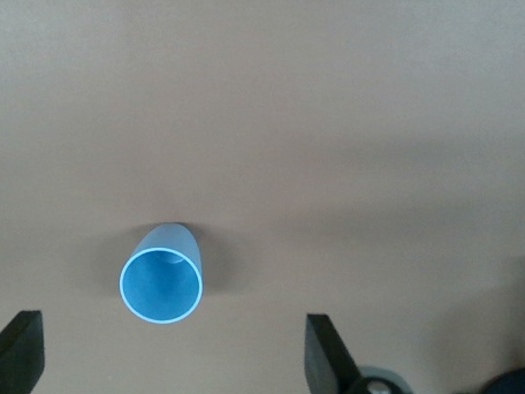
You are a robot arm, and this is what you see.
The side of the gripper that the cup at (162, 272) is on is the left.
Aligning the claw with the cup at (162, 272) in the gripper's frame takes 0.04 m left and 0.10 m down.
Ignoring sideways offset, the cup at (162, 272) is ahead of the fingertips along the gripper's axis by 0.33 m.
